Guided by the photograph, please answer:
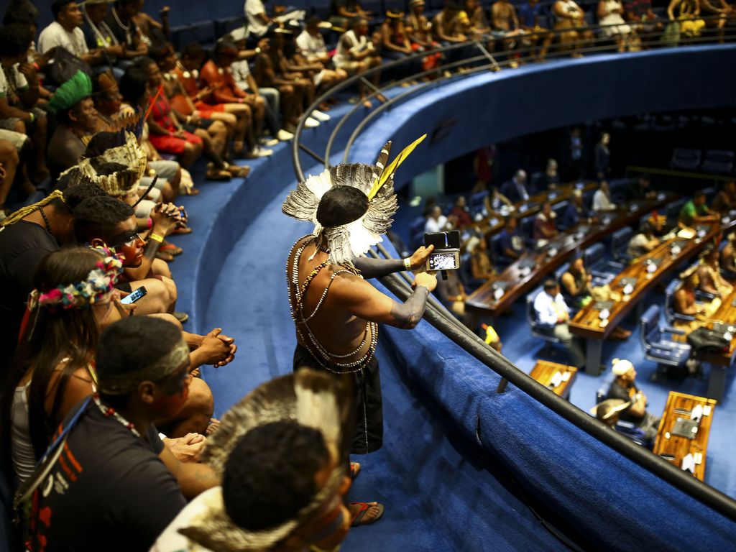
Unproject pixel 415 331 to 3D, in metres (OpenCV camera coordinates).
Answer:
(0.24, 0.28, 3.77)

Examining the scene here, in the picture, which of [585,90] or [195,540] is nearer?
[195,540]

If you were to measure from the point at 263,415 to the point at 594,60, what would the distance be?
43.1ft

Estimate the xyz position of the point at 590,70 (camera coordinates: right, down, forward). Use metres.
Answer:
(3.99, -3.69, 13.59)

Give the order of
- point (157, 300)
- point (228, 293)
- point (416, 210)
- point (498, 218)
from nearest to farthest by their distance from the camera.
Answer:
point (157, 300), point (228, 293), point (498, 218), point (416, 210)

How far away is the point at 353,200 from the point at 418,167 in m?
8.19

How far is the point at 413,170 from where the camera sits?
35.1 ft

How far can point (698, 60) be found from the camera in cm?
1386

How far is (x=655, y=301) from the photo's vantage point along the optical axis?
12.0 meters

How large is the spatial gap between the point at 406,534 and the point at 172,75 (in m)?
5.04

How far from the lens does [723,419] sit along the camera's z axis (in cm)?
852

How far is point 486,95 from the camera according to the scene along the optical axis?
40.1 feet

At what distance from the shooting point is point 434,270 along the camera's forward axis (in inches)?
133

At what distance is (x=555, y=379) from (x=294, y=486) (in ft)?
22.9

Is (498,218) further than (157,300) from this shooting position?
Yes

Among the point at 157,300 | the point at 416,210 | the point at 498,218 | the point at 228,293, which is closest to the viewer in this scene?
the point at 157,300

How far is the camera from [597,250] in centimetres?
1201

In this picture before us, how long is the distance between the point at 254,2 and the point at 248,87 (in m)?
2.02

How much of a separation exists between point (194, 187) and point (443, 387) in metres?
3.64

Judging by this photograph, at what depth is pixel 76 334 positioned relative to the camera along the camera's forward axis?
2.36m

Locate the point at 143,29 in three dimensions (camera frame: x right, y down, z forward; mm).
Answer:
(-2345, -2577, 7914)

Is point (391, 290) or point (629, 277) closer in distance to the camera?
point (391, 290)

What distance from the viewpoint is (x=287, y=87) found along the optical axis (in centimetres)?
830
